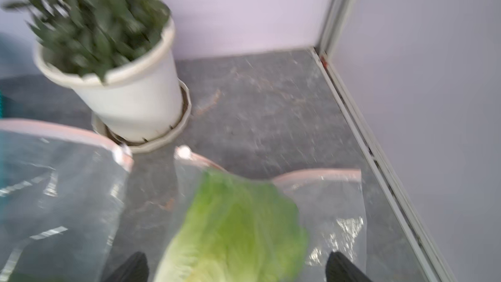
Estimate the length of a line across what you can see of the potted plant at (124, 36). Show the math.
Actual size ≈ 15.0 cm
Opposite edges: (51, 80), (169, 10)
Size in pixels = √((169 - 51)² + (80 - 10)²) = 137 px
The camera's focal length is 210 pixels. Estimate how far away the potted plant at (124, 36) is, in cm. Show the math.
Depth = focal length × actual size / size in pixels = 210 × 15.0 / 137 = 23.0 cm
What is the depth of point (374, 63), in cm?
38.5
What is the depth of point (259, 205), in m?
0.219
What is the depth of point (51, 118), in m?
0.391
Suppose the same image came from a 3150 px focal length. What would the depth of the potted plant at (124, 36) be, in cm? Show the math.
Depth = focal length × actual size / size in pixels = 3150 × 15.0 / 137 = 344.9 cm
